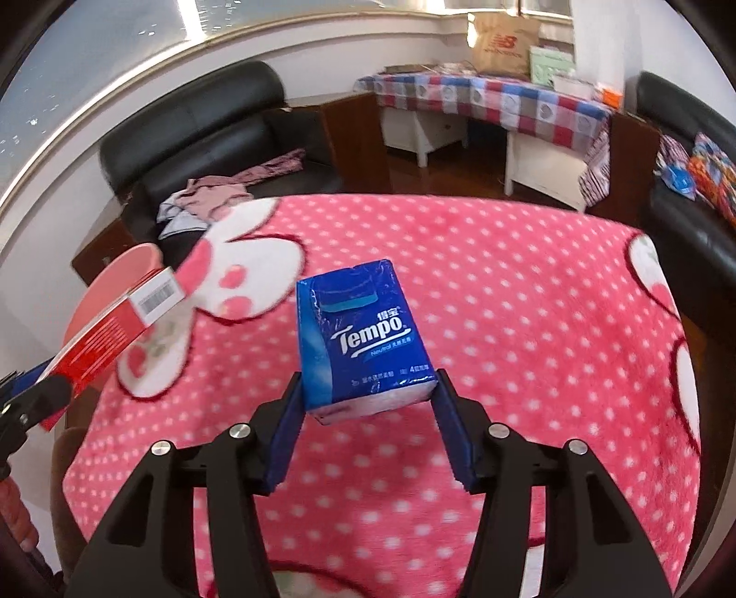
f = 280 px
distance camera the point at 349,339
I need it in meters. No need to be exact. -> 0.12 meters.
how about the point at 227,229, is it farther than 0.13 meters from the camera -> Yes.
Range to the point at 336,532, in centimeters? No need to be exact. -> 11 centimeters.
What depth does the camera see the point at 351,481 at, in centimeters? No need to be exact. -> 13 centimeters.
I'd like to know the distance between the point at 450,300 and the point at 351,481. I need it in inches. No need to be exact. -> 5 inches.
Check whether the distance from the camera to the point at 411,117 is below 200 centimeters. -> Yes.
